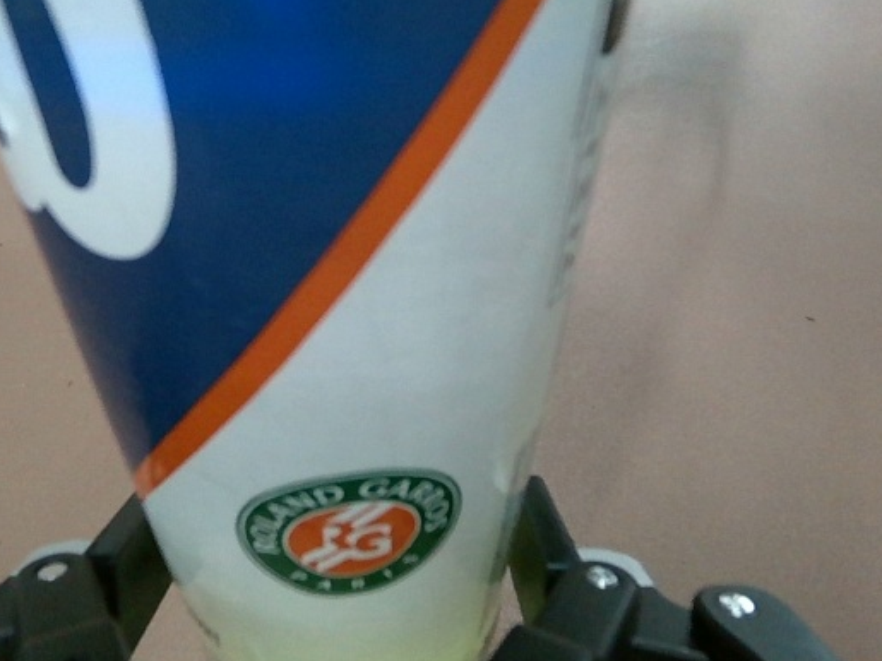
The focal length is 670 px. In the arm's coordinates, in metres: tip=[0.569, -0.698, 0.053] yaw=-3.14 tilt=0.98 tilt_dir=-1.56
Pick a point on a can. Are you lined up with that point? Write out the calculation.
Can: pixel (293, 91)
Where the gripper would land if it went straight down: (359, 627)
Gap right in the image ≈ 0.005 m (measured in the arm's xy plane; from this camera angle, the point appears left of the landing spot)
Gap up in the image ≈ -0.036 m (measured in the arm's xy plane; from this camera angle, the point appears above the landing spot)
Image right, in the arm's axes = (cos(yaw), sin(yaw)) = (cos(-3.14), sin(-3.14)) = (-1.000, -0.002)
Image up, in the arm's axes = (-sin(yaw), cos(yaw)) = (0.002, -1.000)
Move = gap right · image right + gap up · image up = 0.005 · (-1.000, -0.002) + (-0.036) · (0.002, -1.000) = (-0.005, 0.036) m
New position = tip + move = (0.569, -0.698) + (-0.005, 0.036) = (0.564, -0.662) m
Length of the move = √((-0.005)² + 0.036²) = 0.036 m
Lined up (within 0.02 m)? 0.036 ≥ 0.02, so no
